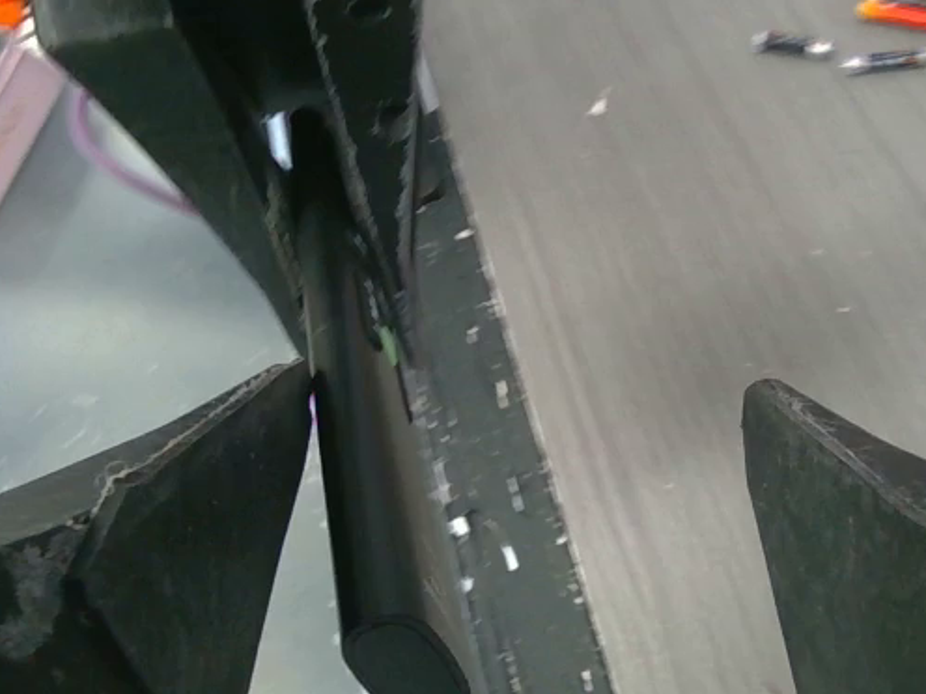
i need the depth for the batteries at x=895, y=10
Approximately 44.7 cm
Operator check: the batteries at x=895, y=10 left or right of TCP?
Right
